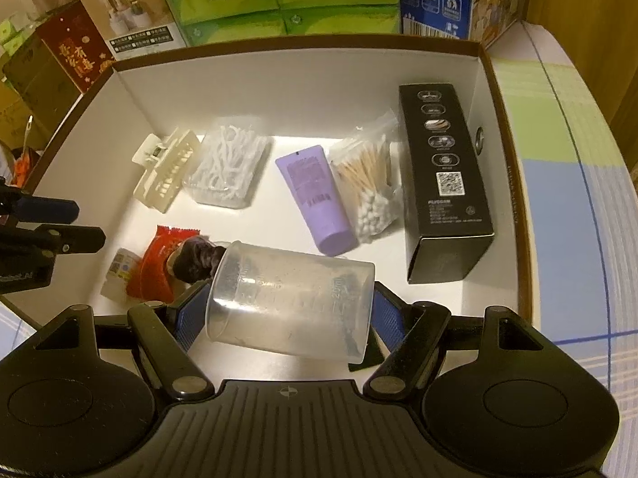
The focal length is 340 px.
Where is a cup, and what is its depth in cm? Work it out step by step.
Location: (289, 303)
Edges: (210, 290), (370, 315)
Apparent span = sqrt((370 - 210)^2 + (315 - 290)^2) = 162 px
Physical span ≈ 6.2 cm
Distance = focal length * physical span / apparent span = 340 * 6.2 / 162 = 13.0 cm
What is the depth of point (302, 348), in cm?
12.0
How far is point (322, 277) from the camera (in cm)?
12.8
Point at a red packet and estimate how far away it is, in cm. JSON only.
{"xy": [156, 267], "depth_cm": 25.9}
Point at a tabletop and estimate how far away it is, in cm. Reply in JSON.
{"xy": [569, 211], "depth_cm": 22.6}
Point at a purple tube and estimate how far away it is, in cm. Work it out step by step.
Location: (319, 197)
Edges: (299, 210), (339, 194)
Apparent span = sqrt((339 - 299)^2 + (210 - 194)^2) = 43 px
Physical span ≈ 3.4 cm
Distance = focal length * physical span / apparent span = 340 * 3.4 / 43 = 26.9 cm
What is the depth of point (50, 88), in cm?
91.1
